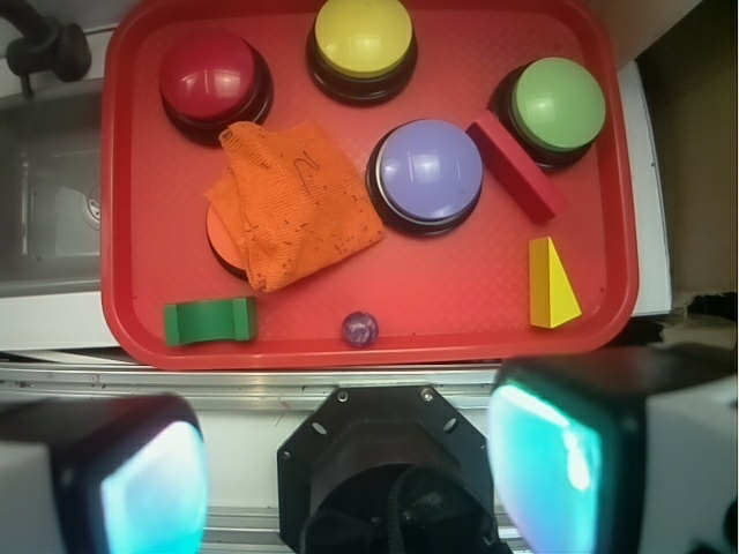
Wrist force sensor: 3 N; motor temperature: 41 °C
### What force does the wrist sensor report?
3 N

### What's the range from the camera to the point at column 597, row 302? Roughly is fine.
Roughly 29cm from the viewpoint.

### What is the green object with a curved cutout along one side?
It is a green arch-shaped toy block.

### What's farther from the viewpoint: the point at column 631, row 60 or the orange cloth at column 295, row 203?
I think the point at column 631, row 60.

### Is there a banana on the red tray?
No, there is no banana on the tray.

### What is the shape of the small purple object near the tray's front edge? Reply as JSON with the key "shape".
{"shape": "sphere"}

